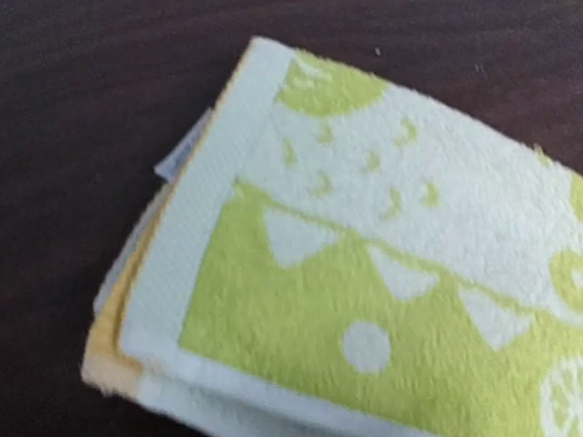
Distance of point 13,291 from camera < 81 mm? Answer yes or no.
no
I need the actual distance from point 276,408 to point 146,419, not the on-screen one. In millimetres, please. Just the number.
40
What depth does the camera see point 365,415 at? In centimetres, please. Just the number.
11.1
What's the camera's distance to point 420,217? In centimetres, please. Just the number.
14.1
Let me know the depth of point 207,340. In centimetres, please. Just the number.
11.3
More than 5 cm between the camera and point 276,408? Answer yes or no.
yes
